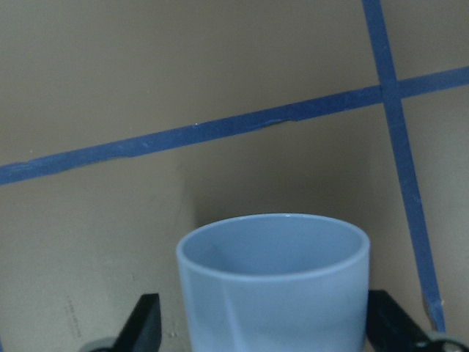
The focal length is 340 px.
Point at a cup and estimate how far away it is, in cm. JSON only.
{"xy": [274, 282], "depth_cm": 11.7}
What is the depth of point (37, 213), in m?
0.177
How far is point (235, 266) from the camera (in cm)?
17.2
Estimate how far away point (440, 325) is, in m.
0.193
